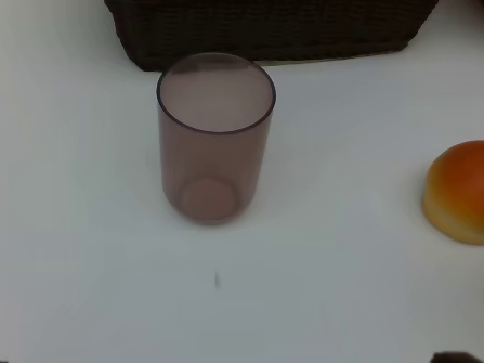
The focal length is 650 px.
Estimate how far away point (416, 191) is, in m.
0.461
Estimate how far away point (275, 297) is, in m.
0.403
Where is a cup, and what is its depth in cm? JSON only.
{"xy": [214, 137], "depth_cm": 35.2}
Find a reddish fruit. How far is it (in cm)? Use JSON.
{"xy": [476, 193], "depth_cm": 40.4}
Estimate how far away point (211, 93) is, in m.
0.397
